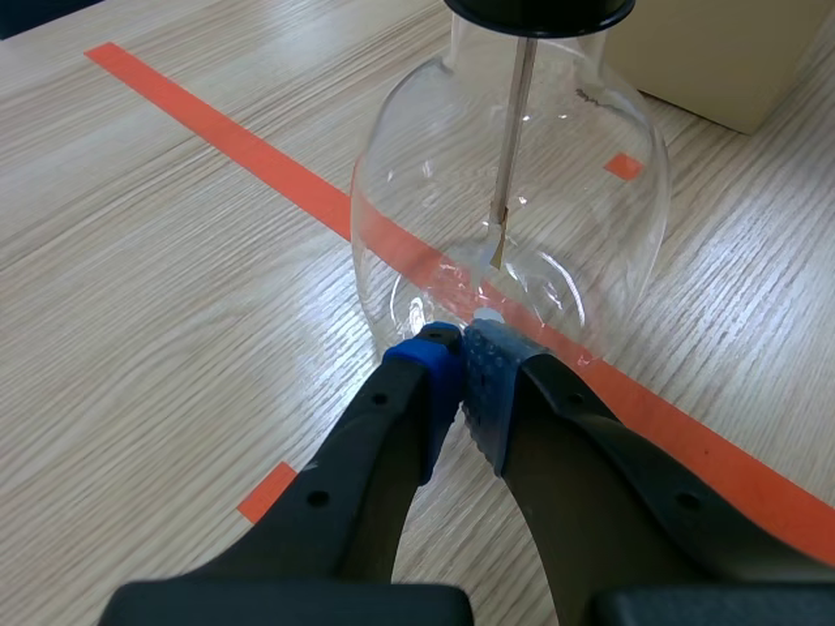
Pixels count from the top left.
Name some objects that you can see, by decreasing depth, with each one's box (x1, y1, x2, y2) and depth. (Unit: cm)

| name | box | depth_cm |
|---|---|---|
| cardboard box | [605, 0, 835, 133] | 24.1 |
| black object | [100, 350, 835, 626] | 7.0 |

